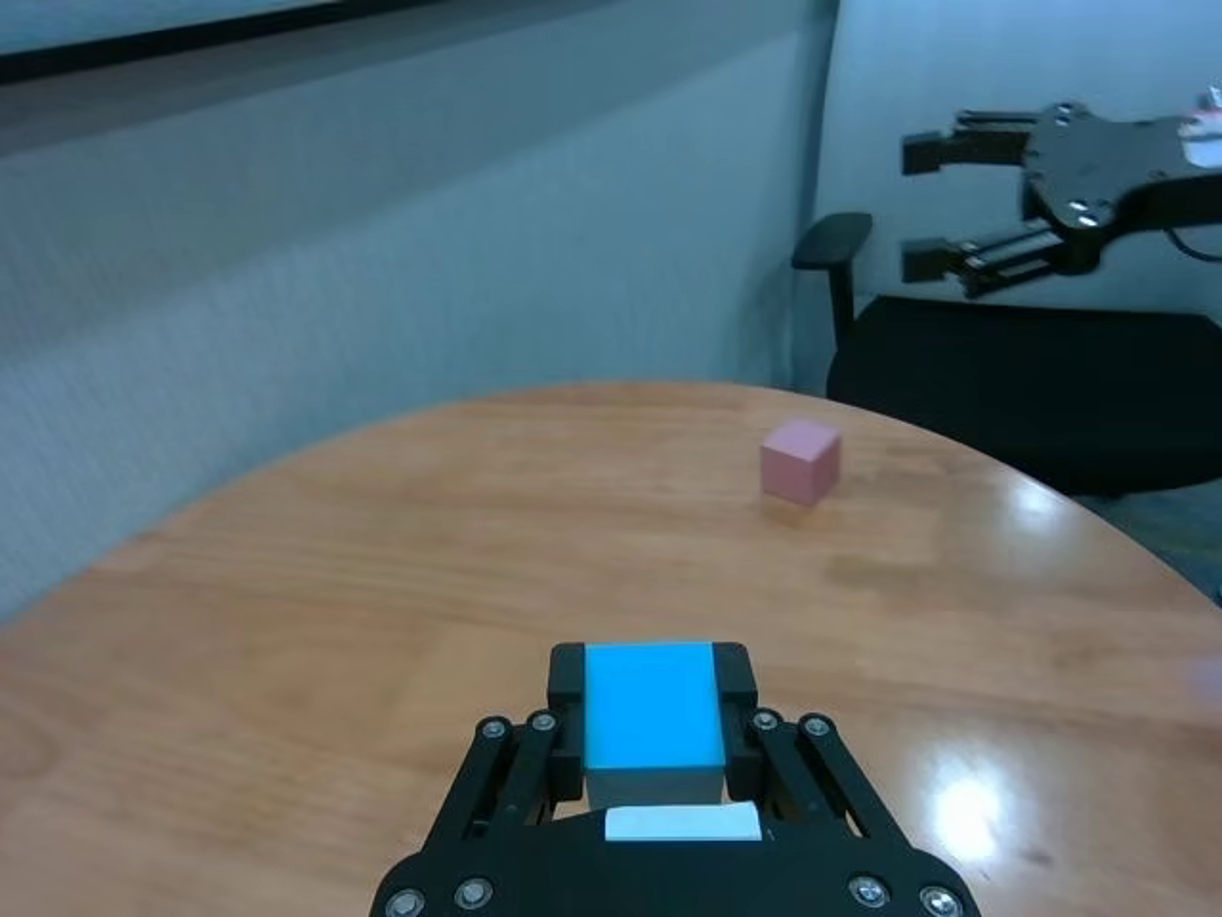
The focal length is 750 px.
[request] For a two-finger grasp, how wide is the pink block seen at (799, 457)? A rough figure will do.
[reply] 0.04 m
[request] Estimate depth: the pink block seen at (799, 457). A rough figure will do.
[reply] 0.37 m
